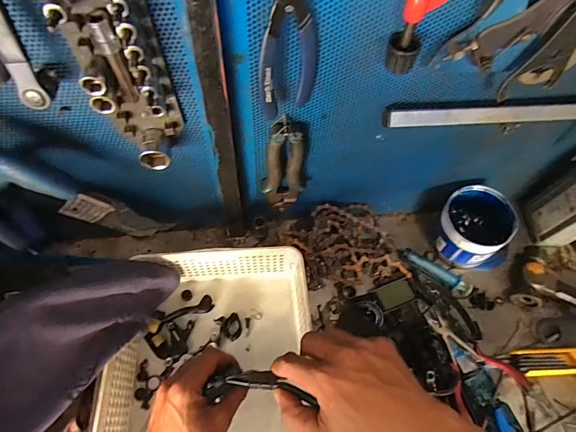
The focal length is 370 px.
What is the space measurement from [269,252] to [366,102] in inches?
9.42

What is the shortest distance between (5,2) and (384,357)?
40.8 cm

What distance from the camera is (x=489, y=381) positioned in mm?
522

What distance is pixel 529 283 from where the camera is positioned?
58.7 centimetres

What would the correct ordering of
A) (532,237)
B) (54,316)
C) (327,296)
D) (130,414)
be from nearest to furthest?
(54,316) < (130,414) < (327,296) < (532,237)

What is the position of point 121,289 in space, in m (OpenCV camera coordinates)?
(-0.201, 0.088, 0.453)

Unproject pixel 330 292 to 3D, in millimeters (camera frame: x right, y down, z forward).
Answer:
(67, 121, 591)

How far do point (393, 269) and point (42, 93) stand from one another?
0.507 m

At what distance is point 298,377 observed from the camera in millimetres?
322

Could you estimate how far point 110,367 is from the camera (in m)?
0.448

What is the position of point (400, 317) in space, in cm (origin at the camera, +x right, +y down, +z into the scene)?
(17.1, 15.3, 56.7)

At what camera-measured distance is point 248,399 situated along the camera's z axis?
19.49 inches

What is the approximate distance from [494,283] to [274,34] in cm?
55.0

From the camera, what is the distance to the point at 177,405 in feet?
1.153

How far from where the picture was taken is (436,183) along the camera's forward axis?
614mm

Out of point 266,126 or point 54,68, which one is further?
point 266,126

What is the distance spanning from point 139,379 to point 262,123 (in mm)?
380

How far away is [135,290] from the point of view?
1.533 feet

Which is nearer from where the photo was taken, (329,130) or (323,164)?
(329,130)

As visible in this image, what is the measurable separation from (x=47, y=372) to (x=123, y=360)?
0.356 ft

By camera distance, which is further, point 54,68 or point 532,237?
point 532,237

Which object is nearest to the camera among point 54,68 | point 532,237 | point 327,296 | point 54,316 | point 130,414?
point 54,68

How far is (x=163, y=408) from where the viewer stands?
0.359 meters
